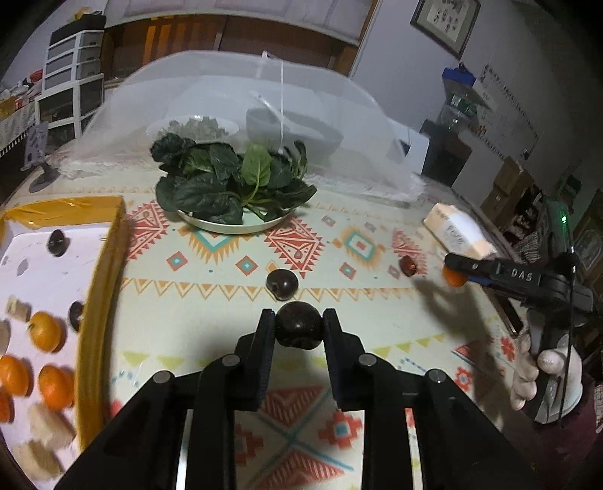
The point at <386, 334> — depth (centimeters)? Approx. 21.4 cm.
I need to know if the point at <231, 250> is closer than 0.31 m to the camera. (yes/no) Yes.
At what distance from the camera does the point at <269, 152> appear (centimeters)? Approx. 25.7 cm.
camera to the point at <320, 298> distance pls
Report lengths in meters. Approx. 0.224 m.
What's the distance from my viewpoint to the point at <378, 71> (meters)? Approx. 1.005 m.
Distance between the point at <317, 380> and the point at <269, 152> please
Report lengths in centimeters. Approx. 24.6 cm.
